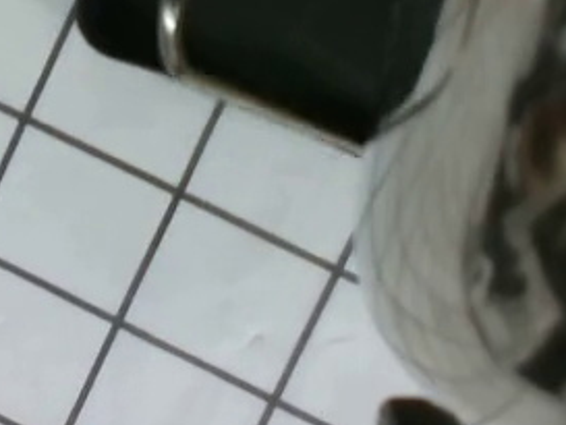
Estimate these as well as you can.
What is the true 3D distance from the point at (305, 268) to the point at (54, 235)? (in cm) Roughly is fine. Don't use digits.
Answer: Seven centimetres.
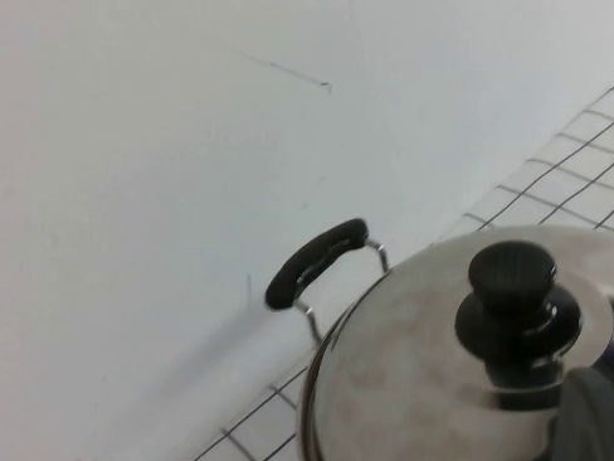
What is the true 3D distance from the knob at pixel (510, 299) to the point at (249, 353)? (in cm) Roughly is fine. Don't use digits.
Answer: Twenty-eight centimetres.
